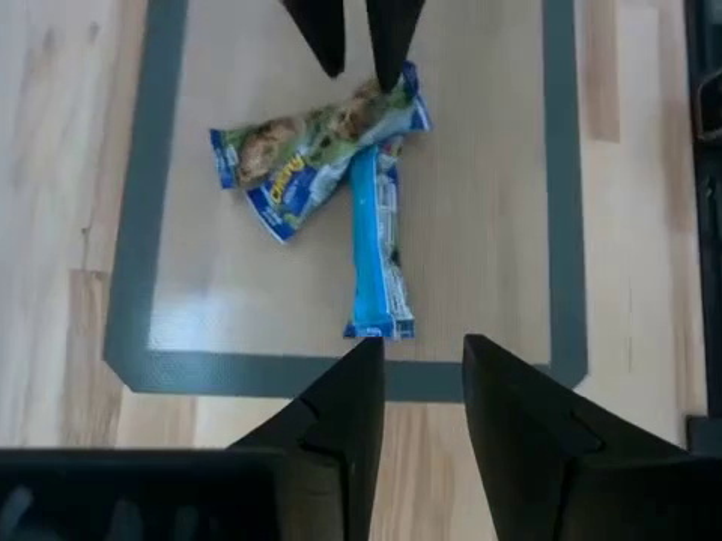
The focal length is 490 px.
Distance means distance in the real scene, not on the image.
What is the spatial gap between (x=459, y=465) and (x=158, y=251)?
8.82 inches

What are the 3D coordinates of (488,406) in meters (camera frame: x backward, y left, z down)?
(-0.085, -0.022, 0.024)

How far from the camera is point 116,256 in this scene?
30.0 centimetres

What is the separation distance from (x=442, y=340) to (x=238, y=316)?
0.414ft

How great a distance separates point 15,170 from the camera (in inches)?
12.04

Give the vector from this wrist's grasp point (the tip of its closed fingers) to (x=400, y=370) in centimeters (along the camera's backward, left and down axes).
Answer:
(-18.9, -1.0, 4.1)

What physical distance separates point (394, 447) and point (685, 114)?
1.011ft

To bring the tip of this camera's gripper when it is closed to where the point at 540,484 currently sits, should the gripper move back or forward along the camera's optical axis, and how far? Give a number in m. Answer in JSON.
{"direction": "back", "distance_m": 0.044}

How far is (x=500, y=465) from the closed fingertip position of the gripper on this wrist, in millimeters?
32

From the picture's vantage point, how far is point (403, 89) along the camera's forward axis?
26.8 cm

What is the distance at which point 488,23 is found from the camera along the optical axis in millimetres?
342

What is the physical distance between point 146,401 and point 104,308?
6.1 centimetres

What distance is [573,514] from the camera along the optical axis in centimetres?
5.8

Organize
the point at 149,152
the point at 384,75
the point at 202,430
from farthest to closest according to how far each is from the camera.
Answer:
1. the point at 149,152
2. the point at 202,430
3. the point at 384,75

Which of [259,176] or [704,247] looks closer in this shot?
[259,176]

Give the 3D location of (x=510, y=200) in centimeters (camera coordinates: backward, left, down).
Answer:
(-32.0, -10.0, -4.6)

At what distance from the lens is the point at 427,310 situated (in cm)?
30.5

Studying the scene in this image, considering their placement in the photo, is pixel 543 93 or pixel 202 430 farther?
pixel 543 93

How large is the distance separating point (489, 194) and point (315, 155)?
11.8cm

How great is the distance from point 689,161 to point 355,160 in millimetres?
239

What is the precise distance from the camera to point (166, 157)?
312 millimetres

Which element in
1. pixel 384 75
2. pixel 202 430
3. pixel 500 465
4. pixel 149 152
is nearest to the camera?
pixel 500 465

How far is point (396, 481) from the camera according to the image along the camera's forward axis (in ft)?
0.939

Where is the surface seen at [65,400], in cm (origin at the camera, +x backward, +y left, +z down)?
(-28.5, 17.0, 7.5)

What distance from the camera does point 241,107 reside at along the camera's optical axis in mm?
321

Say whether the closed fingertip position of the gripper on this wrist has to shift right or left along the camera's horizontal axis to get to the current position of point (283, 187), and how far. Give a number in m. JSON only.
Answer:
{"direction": "left", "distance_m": 0.060}

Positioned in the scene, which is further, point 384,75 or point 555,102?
point 555,102
